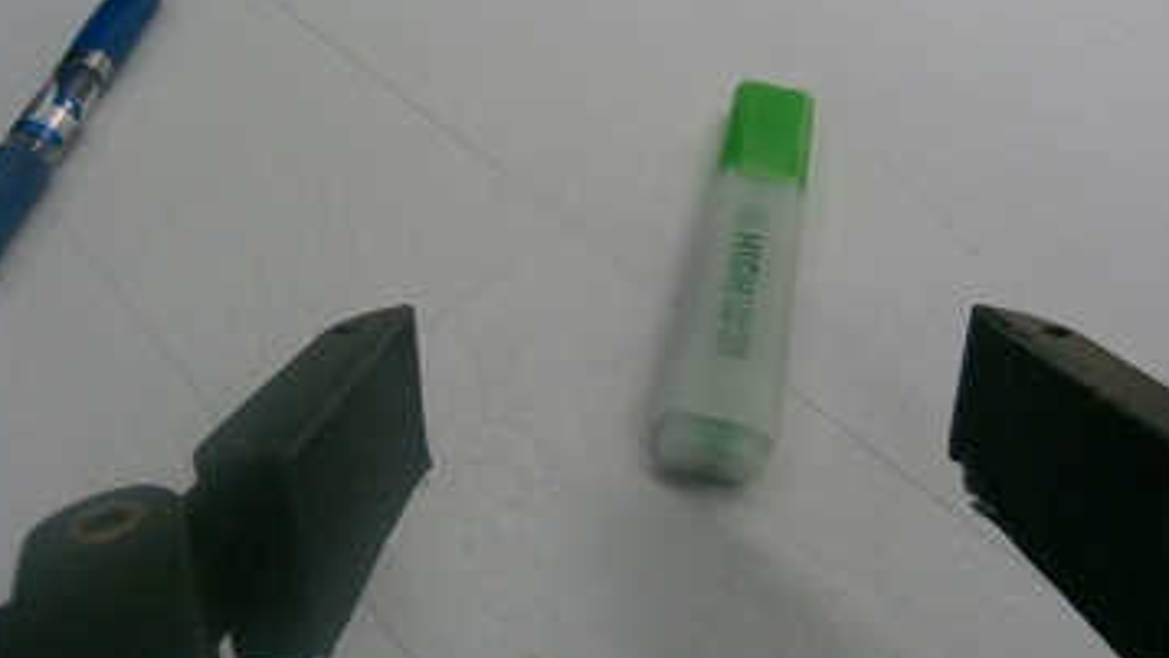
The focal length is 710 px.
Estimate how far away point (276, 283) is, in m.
0.172
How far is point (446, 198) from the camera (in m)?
0.191
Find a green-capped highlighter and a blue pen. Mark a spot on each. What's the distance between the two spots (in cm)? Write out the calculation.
Green-capped highlighter: pixel (741, 283), depth: about 16.2 cm
Blue pen: pixel (34, 135), depth: about 18.2 cm
Gap across the image: about 18.3 cm
Depth gap = 18.2 - 16.2 = 2.0 cm
Total distance = sqrt(gap across the image^2 + depth gap^2) = sqrt(18.3^2 + 2.0^2) = 18.4 cm
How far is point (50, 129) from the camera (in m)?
0.185
